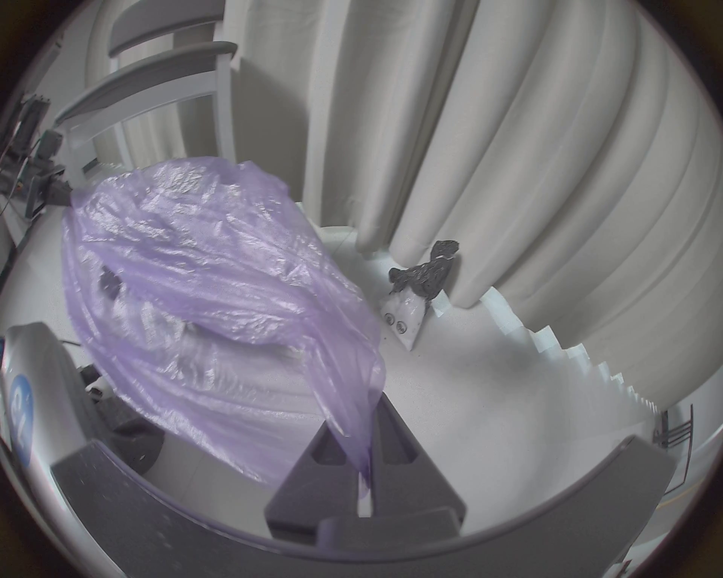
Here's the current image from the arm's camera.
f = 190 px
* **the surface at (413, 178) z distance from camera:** 34.6 centimeters.
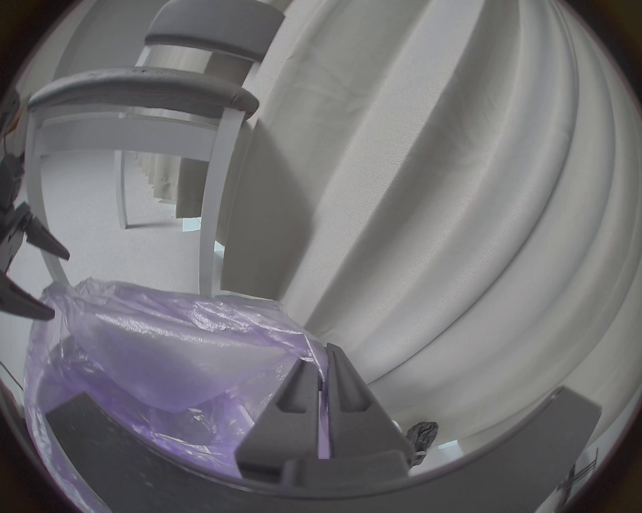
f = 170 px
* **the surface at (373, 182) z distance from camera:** 20.7 centimeters.
